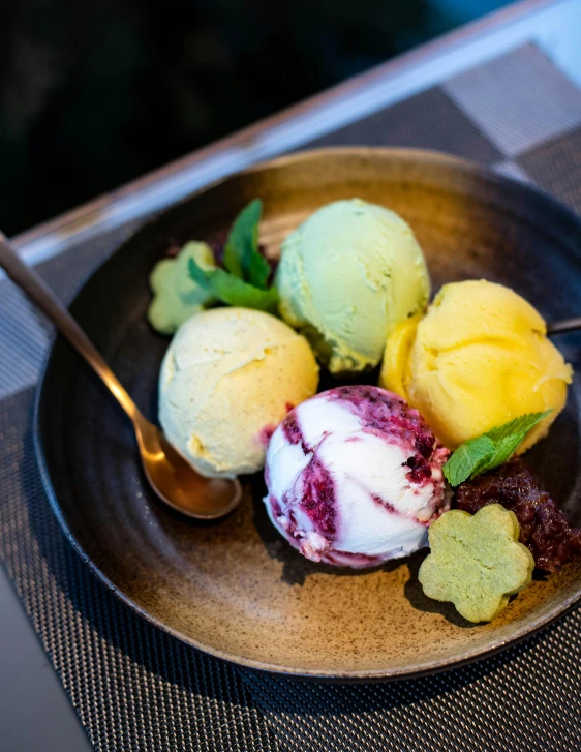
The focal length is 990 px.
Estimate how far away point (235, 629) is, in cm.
28.7
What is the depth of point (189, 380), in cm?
31.3
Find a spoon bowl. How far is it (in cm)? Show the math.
Location: (183, 478)
Edge pixels: (136, 434), (225, 514)
Span in pixels = sqrt((225 - 136)^2 + (514 - 434)^2) = 120 px
Actual span ≈ 3.8 cm
Depth = focal length * actual span / span in pixels = 990 * 3.8 / 120 = 31.4 cm
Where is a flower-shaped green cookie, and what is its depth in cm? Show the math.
Location: (476, 562)
Edge pixels: (458, 611), (498, 504)
Span in pixels = sqrt((498 - 458)^2 + (611 - 504)^2) = 114 px
Actual span ≈ 3.2 cm
Depth = focal length * actual span / span in pixels = 990 * 3.2 / 114 = 27.8 cm
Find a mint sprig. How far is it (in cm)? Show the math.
Location: (241, 266)
Edge pixels: (238, 305), (251, 201)
Span in pixels = sqrt((251 - 238)^2 + (305 - 201)^2) = 105 px
Actual span ≈ 3.5 cm
Depth = focal length * actual span / span in pixels = 990 * 3.5 / 105 = 33.0 cm
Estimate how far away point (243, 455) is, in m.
0.312
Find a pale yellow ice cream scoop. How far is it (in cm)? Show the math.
Location: (476, 362)
Edge pixels: (387, 350), (571, 379)
Span in pixels = sqrt((571 - 387)^2 + (379 - 350)^2) = 186 px
Actual span ≈ 5.7 cm
Depth = focal length * actual span / span in pixels = 990 * 5.7 / 186 = 30.3 cm
